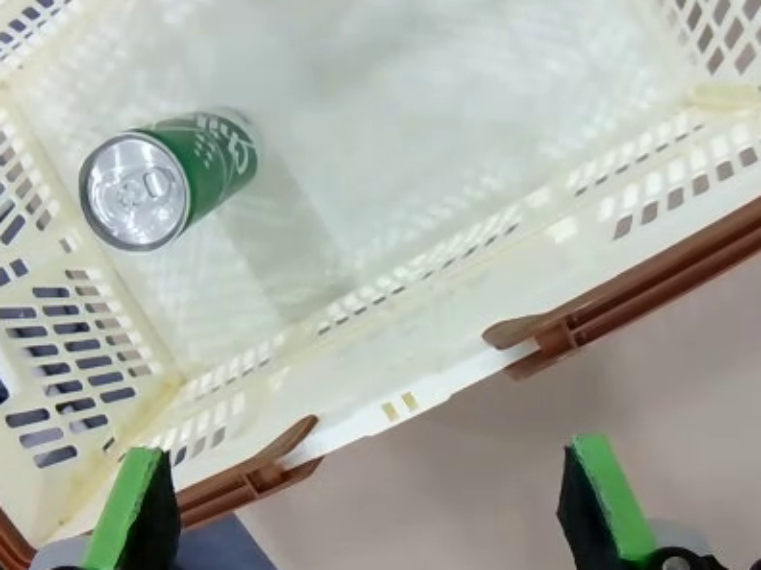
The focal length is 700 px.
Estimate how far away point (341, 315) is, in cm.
39.2
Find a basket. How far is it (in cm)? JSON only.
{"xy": [552, 50], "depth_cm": 36.5}
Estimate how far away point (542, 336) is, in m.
0.20
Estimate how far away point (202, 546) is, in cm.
152.8
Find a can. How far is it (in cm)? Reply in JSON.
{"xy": [150, 181], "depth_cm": 27.6}
